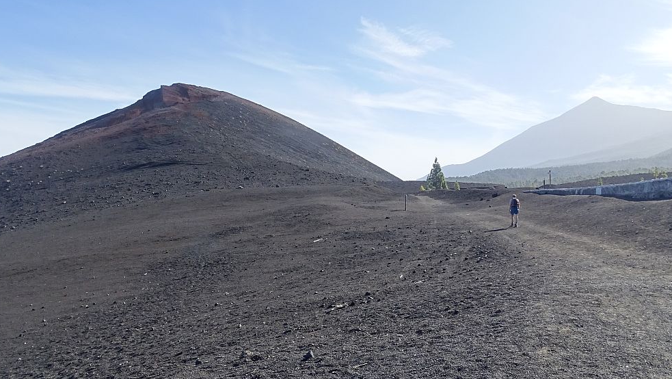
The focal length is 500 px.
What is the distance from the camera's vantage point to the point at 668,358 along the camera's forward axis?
197 inches

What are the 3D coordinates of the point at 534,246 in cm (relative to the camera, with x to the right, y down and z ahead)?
(484, 139, 1218)

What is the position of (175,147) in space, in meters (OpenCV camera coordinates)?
(-12.61, -3.28, 39.50)

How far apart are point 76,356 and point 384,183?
122 feet

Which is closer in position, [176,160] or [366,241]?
[366,241]

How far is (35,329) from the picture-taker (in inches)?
461

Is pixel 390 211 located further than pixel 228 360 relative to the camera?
Yes

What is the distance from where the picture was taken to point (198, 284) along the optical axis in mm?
13146

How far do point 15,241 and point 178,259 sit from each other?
38.0ft

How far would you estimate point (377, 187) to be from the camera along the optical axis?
35152 mm

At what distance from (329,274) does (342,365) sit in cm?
593

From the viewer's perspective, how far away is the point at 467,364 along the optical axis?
5.37 metres

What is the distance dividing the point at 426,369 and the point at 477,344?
809mm

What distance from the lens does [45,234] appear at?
921 inches

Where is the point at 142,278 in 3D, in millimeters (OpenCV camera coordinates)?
(-5780, 2649, 14912)

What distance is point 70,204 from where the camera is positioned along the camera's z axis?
29143 millimetres

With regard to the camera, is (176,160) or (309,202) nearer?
(309,202)

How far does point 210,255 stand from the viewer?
1631 cm

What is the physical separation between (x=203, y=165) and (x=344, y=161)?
23.7 metres

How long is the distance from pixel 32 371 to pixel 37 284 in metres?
7.56

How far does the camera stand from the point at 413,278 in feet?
33.7

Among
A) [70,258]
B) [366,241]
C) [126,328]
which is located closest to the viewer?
[126,328]

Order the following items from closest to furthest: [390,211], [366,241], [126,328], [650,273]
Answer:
[650,273] → [126,328] → [366,241] → [390,211]
